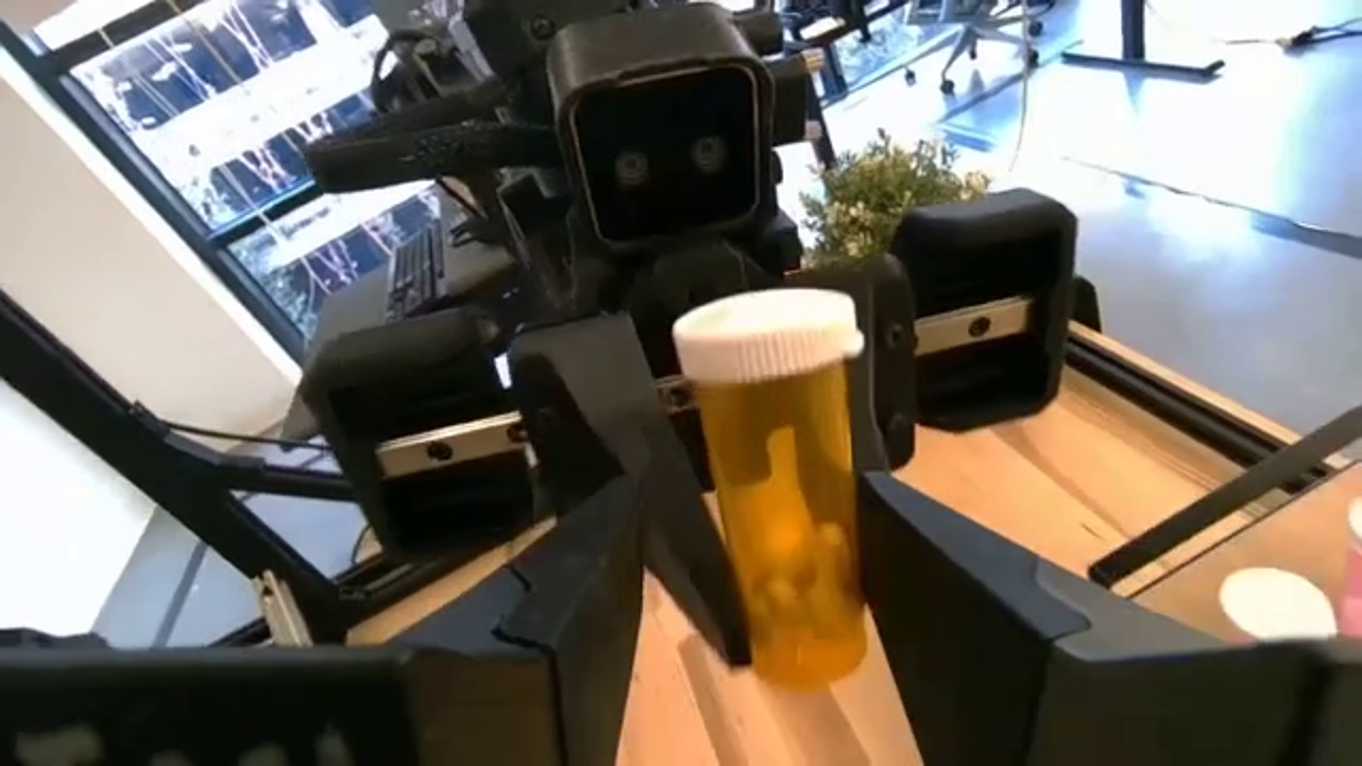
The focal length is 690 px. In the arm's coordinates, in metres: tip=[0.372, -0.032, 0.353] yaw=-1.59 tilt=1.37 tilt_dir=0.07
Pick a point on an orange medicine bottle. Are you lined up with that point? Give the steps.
Orange medicine bottle: at (769, 341)
Where the gripper would land if lowered vertically: (762, 501)
Error right in the image ≈ 0.011 m
Error up in the image ≈ -0.004 m
Image right, in the arm's axes = (cos(yaw), sin(yaw)) = (cos(-1.59), sin(-1.59)) = (-0.019, -1.000)
Image up, in the arm's axes = (-sin(yaw), cos(yaw)) = (1.000, -0.019)
Move = error right · image right + error up · image up = 0.011 · (-0.019, -1.000) + (-0.004) · (1.000, -0.019) = (-0.004, -0.011) m
Goal = tip + move = (0.372, -0.032) + (-0.004, -0.011) = (0.368, -0.043) m
Distance to move = √((-0.004)² + (-0.011)²) = 0.012 m
Lined up (within 0.02 m)? 0.012 < 0.02, so yes
